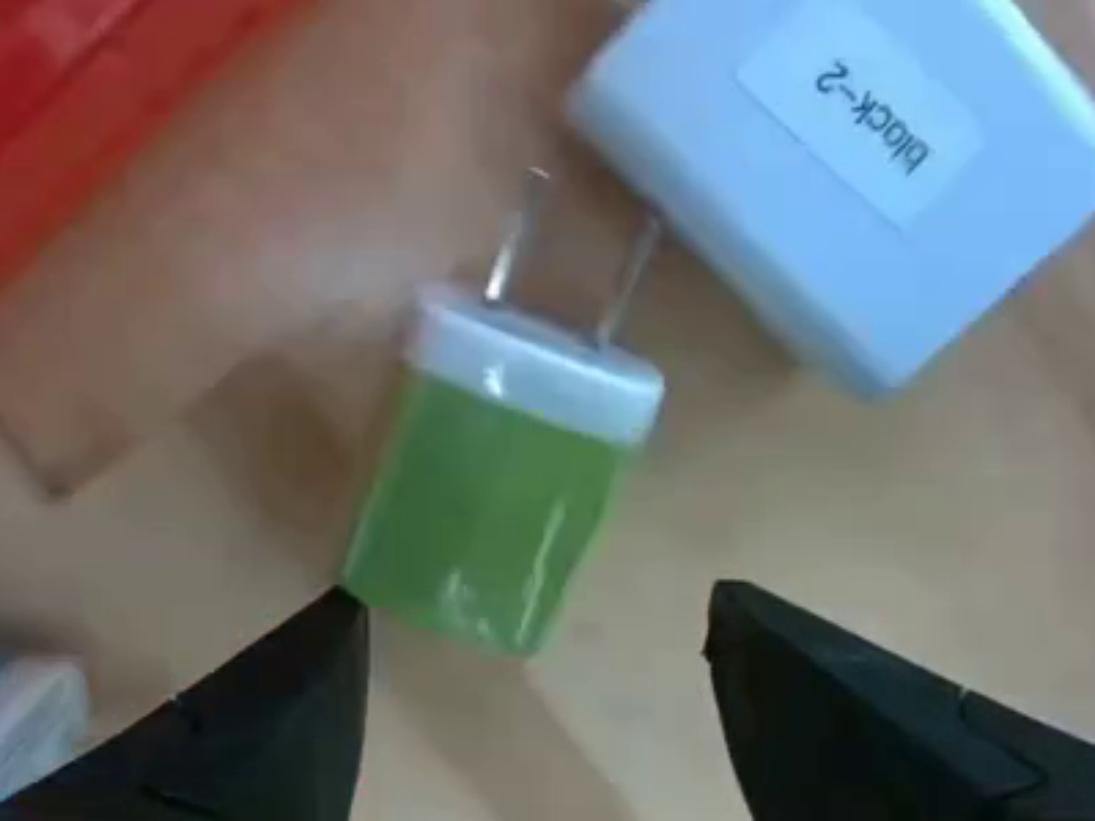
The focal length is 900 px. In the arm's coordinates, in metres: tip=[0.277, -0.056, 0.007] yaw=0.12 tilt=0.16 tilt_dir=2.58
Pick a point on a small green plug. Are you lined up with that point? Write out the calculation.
Small green plug: at (520, 487)
Where the gripper would land: (563, 611)
Offset right in the picture ≈ -0.006 m
Offset up in the picture ≈ 0.018 m
Picture right, in the arm's axes = (cos(yaw), sin(yaw)) = (cos(0.12), sin(0.12)) = (0.993, 0.120)
Picture up, in the arm's axes = (-sin(yaw), cos(yaw)) = (-0.120, 0.993)
Move = offset right × picture right + offset up × picture up = -0.006 × (0.993, 0.120) + 0.018 × (-0.120, 0.993) = (-0.008, 0.017) m
New position = tip + move = (0.277, -0.056) + (-0.008, 0.017) = (0.269, -0.039) m
Length of the move = √((-0.008)² + 0.017²) = 0.019 m
Lined up (within 0.02 m)? 0.019 < 0.02, so yes
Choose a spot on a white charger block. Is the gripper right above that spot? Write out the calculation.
White charger block: at (849, 157)
Where the gripper would land: (563, 611)
Offset right in the picture ≈ 0.028 m
Offset up in the picture ≈ 0.055 m
Picture right, in the arm's axes = (cos(yaw), sin(yaw)) = (cos(0.12), sin(0.12)) = (0.993, 0.120)
Picture up, in the arm's axes = (-sin(yaw), cos(yaw)) = (-0.120, 0.993)
Move = offset right × picture right + offset up × picture up = 0.028 × (0.993, 0.120) + 0.055 × (-0.120, 0.993) = (0.021, 0.058) m
New position = tip + move = (0.277, -0.056) + (0.021, 0.058) = (0.298, 0.002) m
Length of the move = √(0.021² + 0.058²) = 0.062 m
Lined up (within 0.02 m)? 0.062 ≥ 0.02, so no
